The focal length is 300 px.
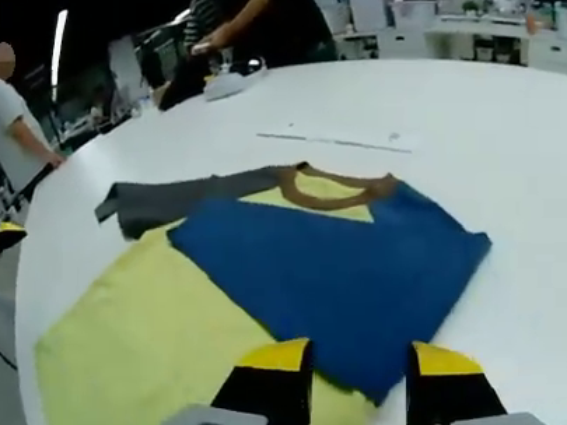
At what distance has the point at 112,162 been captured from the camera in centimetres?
77.9

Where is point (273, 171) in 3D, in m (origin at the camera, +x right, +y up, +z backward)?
(-0.013, 0.053, -0.382)

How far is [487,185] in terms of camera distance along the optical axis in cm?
23.9

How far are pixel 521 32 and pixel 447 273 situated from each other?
213.0cm

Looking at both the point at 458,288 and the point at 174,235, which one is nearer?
the point at 458,288

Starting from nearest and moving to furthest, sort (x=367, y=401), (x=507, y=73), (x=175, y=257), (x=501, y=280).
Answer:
(x=367, y=401), (x=501, y=280), (x=175, y=257), (x=507, y=73)

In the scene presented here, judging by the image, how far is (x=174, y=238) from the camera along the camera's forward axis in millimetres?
303

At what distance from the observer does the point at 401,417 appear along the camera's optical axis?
0.113 m

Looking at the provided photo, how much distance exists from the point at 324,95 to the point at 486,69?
1.386ft

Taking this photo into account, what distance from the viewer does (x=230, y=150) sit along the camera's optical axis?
50.8 cm

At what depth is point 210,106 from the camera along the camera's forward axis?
2.897 feet

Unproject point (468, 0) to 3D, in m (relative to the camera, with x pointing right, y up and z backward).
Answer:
(2.661, 3.388, -3.083)

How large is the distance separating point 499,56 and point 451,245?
4.332 metres

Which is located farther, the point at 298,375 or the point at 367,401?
the point at 367,401

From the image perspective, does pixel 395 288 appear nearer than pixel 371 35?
Yes

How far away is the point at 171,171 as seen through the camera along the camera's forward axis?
20.53 inches

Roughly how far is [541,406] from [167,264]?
302 millimetres

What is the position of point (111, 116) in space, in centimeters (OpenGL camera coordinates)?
(-282.2, 143.4, -398.2)

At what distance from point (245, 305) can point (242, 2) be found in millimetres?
1283

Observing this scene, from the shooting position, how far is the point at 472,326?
0.458ft

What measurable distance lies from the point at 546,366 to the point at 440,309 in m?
0.076

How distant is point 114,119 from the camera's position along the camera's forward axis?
4000 mm

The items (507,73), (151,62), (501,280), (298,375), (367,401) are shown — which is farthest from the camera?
(151,62)
